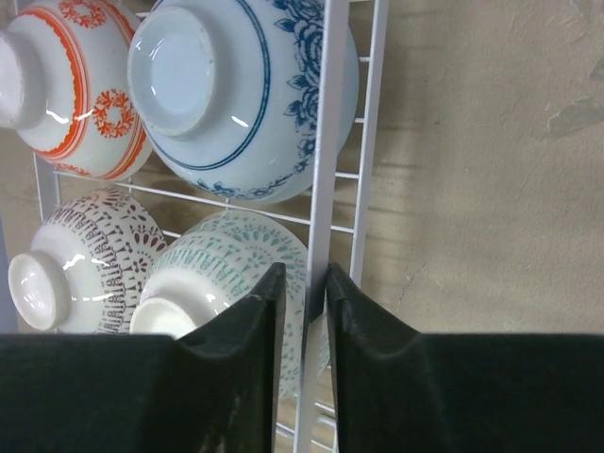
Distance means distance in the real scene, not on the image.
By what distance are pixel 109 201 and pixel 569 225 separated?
26.6cm

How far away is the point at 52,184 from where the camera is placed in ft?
0.964

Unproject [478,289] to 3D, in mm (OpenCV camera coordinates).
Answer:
(95, 32, 205)

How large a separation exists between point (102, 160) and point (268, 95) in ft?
0.435

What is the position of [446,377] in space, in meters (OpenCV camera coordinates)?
(0.013, 0.014, 0.036)

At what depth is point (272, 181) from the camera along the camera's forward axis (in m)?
0.167

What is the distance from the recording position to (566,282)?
0.186 meters

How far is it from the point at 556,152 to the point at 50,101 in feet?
0.848

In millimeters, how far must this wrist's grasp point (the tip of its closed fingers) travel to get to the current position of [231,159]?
56

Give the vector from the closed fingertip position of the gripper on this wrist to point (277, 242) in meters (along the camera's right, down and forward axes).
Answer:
(-0.014, -0.011, 0.035)

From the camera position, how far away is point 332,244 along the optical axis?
240 mm

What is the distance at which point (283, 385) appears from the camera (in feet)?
0.578

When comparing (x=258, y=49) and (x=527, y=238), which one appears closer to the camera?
(x=258, y=49)

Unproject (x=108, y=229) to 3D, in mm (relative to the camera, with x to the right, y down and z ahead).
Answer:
(-123, -1, 225)

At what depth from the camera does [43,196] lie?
0.954ft

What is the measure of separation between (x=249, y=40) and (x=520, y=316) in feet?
0.624

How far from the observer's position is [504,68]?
18.0cm

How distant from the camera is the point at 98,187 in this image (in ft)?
1.103

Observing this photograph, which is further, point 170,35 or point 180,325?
point 180,325

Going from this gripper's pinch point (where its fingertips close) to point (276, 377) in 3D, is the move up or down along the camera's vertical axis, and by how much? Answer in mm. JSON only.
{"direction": "down", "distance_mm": 34}

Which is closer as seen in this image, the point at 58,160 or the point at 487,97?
the point at 487,97

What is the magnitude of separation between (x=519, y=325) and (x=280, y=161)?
15.6cm

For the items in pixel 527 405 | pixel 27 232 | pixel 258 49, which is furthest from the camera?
pixel 27 232

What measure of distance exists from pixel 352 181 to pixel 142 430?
20.2cm

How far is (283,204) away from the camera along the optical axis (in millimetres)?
248

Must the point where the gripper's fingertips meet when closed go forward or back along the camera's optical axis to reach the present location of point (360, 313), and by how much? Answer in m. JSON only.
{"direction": "back", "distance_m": 0.057}

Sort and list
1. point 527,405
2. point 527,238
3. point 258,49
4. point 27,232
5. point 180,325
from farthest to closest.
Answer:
1. point 27,232
2. point 527,238
3. point 180,325
4. point 258,49
5. point 527,405
